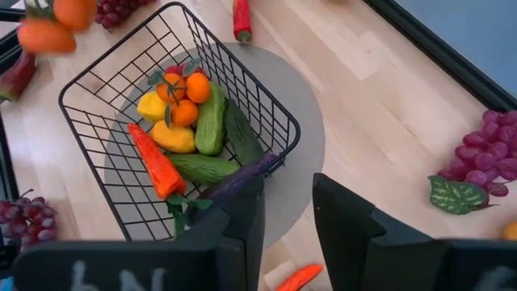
Query: If you push the carrot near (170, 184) sideways from its left side, as seen from the camera, does it move away from the gripper or toward the gripper?
Result: toward the gripper
Query: If a tool must reach the leaf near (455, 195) from the side facing the carrot, is that right or left, from the camera's view?
Result: left
Query: If I exchange the positions of the red pepper near (243, 21) and the leaf, which way does the red pepper near (243, 21) travel in this photo, left or right?
Result: right
Query: Would an on-camera flash light the red pepper near (243, 21) less strongly than the leaf?
Result: yes
